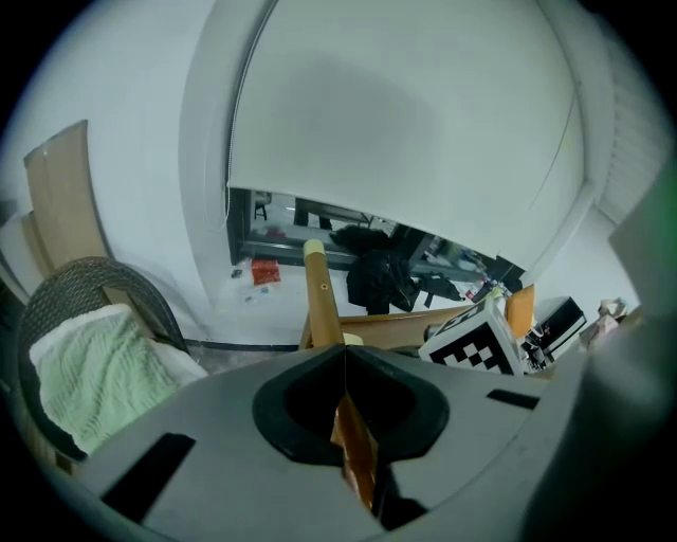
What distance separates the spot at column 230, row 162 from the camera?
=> ~0.353 metres
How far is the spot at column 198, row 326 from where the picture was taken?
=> ~0.497 metres
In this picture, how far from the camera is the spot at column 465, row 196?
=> ~0.568 metres
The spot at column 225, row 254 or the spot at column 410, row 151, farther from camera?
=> the spot at column 225, row 254
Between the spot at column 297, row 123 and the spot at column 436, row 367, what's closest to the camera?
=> the spot at column 436, row 367
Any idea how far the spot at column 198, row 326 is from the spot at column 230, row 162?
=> ~0.614 metres
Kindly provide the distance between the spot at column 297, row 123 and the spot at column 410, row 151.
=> ~0.356 metres
